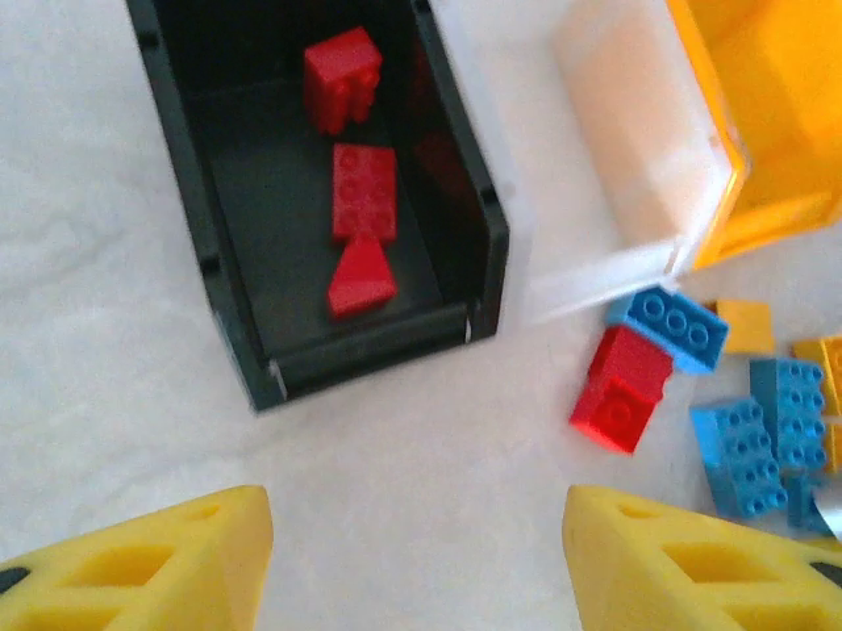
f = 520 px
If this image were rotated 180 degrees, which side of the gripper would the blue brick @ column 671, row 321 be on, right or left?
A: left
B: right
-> A
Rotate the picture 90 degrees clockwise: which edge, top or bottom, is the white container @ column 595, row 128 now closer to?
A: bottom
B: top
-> A
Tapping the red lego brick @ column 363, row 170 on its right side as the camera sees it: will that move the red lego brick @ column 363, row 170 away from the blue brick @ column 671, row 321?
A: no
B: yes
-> B
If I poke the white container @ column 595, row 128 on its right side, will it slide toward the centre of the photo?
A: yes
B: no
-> A
